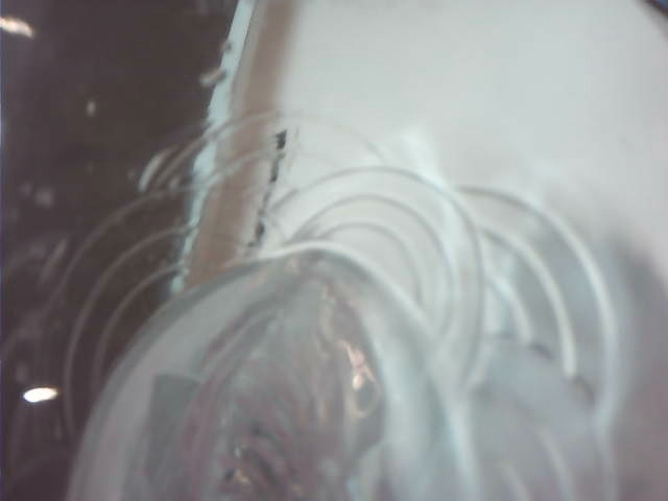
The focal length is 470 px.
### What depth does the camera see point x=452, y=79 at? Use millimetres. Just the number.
228

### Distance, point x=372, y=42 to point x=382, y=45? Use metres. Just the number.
0.015

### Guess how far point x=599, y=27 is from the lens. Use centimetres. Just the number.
17.3

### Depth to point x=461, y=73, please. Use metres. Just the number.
0.224

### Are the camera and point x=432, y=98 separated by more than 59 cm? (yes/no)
No.

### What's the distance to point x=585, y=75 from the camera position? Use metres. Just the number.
0.172

